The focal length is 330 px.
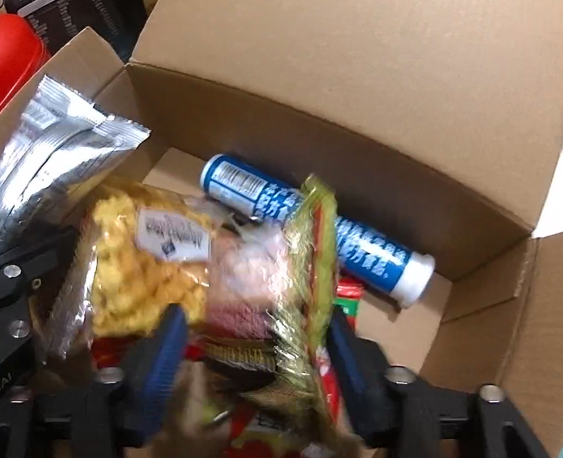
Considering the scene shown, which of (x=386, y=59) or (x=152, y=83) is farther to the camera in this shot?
(x=152, y=83)

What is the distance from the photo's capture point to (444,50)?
0.11 meters

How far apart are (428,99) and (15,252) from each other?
17.6cm

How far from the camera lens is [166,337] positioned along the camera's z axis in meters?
0.09

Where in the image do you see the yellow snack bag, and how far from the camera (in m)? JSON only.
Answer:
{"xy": [139, 265], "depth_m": 0.130}

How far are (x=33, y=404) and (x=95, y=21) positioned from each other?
0.863ft

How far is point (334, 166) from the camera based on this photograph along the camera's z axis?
0.516 ft

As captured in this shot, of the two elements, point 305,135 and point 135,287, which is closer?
point 135,287

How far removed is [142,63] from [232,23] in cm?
5.8

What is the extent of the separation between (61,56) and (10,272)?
0.376ft

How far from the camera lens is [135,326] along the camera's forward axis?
0.13 m

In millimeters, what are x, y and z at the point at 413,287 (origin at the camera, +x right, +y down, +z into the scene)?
(70, 31, 161)

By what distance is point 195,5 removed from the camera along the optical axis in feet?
0.47

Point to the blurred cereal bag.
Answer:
(288,281)

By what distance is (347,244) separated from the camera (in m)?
0.17

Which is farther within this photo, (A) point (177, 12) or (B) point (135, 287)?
(A) point (177, 12)

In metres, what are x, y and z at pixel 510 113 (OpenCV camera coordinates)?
(0.099, -0.048, 0.109)

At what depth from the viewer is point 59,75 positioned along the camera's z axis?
5.05 inches

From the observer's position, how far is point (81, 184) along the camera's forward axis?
108mm
